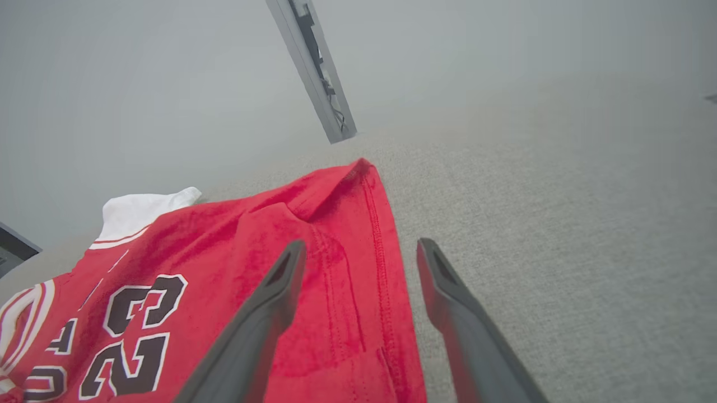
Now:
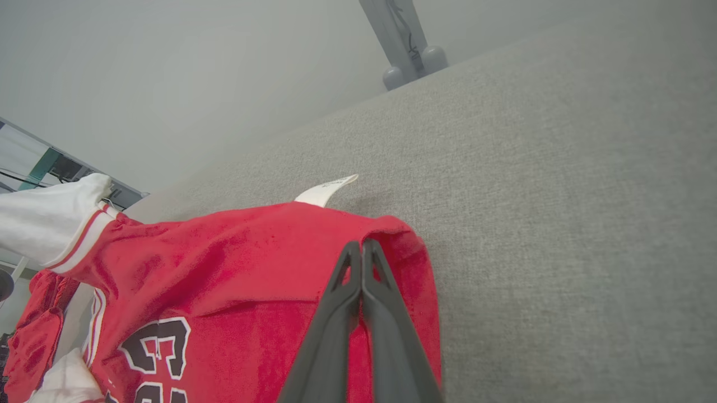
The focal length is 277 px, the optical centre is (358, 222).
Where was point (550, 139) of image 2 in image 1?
[416, 145]
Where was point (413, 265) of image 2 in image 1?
[345, 198]
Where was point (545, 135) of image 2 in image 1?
[414, 144]
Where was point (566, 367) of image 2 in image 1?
[428, 219]
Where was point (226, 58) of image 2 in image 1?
[173, 110]
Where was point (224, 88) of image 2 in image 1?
[164, 136]
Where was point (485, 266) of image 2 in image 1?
[386, 195]
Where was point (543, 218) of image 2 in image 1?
[414, 172]
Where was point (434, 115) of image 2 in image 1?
[352, 142]
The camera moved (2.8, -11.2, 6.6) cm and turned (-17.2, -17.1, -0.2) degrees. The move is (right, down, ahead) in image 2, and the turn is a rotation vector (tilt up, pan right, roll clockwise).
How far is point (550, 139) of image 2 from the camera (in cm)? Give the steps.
Match in image 1: (416, 145)
Lens distortion: small
Corrected for the turn = (416, 145) rotated by (17.2, 17.1, 0.2) degrees = (530, 25)
Parallax in y = 25 − 139 = -114 px
Pixels from centre = 25 − 222 = -197 px
Depth = (focal length × move down − pixels from centre × move ahead) ÷ parallax = (277 × (-11.2) − (-197) × 6.6) ÷ (-114) = (-3102.4 − (-1300.2)) ÷ (-114) = -1802.2 ÷ (-114) = 15.8 cm
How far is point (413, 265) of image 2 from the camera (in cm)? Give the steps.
Match in image 1: (345, 198)
Lens distortion: small
Corrected for the turn = (345, 198) rotated by (17.2, 17.1, 0.2) degrees = (432, 106)
Parallax in y = 106 − 265 = -159 px
Pixels from centre = 106 − 222 = -116 px
Depth = (focal length × move down − pixels from centre × move ahead) ÷ parallax = (277 × (-11.2) − (-116) × 6.6) ÷ (-159) = (-3102.4 − (-765.6)) ÷ (-159) = -2336.8 ÷ (-159) = 14.7 cm
